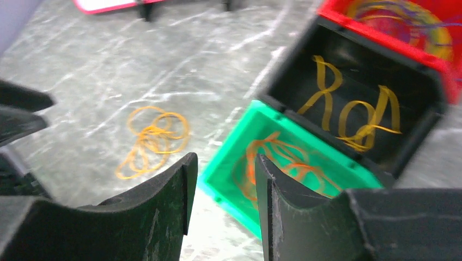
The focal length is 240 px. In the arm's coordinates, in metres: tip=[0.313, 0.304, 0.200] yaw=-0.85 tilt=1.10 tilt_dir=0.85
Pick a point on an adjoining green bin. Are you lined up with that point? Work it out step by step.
Adjoining green bin: at (222, 192)
Spot straight below the gripper: (265, 171)
Error right in the picture ≈ -0.042 m
Error up in the picture ≈ -0.027 m
Picture right, in the arm's axes = (cos(yaw), sin(yaw)) = (cos(-0.85), sin(-0.85)) = (0.660, -0.751)
Picture up, in the arm's axes = (-sin(yaw), cos(yaw)) = (0.751, 0.660)
Move = error right · picture right + error up · picture up = -0.042 · (0.660, -0.751) + (-0.027) · (0.751, 0.660) = (-0.048, 0.014) m
Goal = tip + move = (0.313, 0.304) + (-0.048, 0.014) = (0.265, 0.318) m
Distance to move = √((-0.048)² + 0.014²) = 0.050 m
Lined up (within 0.02 m)? 0.050 ≥ 0.02, so no
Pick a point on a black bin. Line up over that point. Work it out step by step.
Black bin: at (371, 67)
Spot straight below the gripper: (265, 171)
Error right in the picture ≈ 0.135 m
Error up in the picture ≈ 0.117 m
Picture right, in the arm's axes = (cos(yaw), sin(yaw)) = (cos(-0.85), sin(-0.85)) = (0.660, -0.751)
Picture up, in the arm's axes = (-sin(yaw), cos(yaw)) = (0.751, 0.660)
Move = error right · picture right + error up · picture up = 0.135 · (0.660, -0.751) + 0.117 · (0.751, 0.660) = (0.177, -0.024) m
Goal = tip + move = (0.313, 0.304) + (0.177, -0.024) = (0.490, 0.280) m
Distance to move = √(0.177² + (-0.024)²) = 0.179 m
Lined up already (within 0.02 m)? 0.179 ≥ 0.02, so no
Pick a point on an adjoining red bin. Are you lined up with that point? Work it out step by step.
Adjoining red bin: at (447, 11)
Spot straight below the gripper: (265, 171)
Error right in the picture ≈ 0.232 m
Error up in the picture ≈ 0.191 m
Picture right, in the arm's axes = (cos(yaw), sin(yaw)) = (cos(-0.85), sin(-0.85)) = (0.660, -0.751)
Picture up, in the arm's axes = (-sin(yaw), cos(yaw)) = (0.751, 0.660)
Move = error right · picture right + error up · picture up = 0.232 · (0.660, -0.751) + 0.191 · (0.751, 0.660) = (0.297, -0.048) m
Goal = tip + move = (0.313, 0.304) + (0.297, -0.048) = (0.610, 0.256) m
Distance to move = √(0.297² + (-0.048)²) = 0.301 m
Lined up (within 0.02 m)? 0.301 ≥ 0.02, so no
